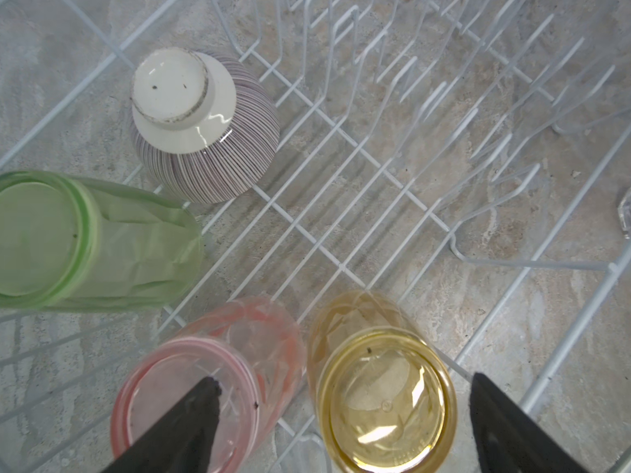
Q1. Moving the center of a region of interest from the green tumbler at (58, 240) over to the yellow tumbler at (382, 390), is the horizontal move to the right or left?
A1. right

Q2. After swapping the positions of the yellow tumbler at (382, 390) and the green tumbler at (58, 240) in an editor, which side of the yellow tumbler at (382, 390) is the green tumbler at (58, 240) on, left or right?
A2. right

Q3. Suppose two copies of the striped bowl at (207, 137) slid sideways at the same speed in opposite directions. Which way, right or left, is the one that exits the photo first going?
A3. left

